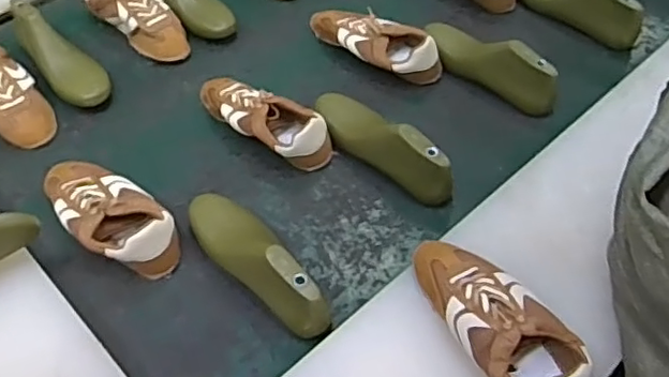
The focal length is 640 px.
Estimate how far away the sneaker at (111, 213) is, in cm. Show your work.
Edges: (43, 181), (181, 250)
Actual size across the view ~ 20.3 cm
Apparent size = sqrt((181 - 43)**2 + (250 - 181)**2) = 154 px
Depth = focal length * actual size / apparent size = 640 * 20.3 / 154 = 84.4 cm
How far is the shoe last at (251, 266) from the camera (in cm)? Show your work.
Edges: (191, 201), (330, 327)
Actual size across the view ~ 23.4 cm
Apparent size = sqrt((330 - 191)**2 + (327 - 201)**2) = 188 px
Depth = focal length * actual size / apparent size = 640 * 23.4 / 188 = 79.7 cm
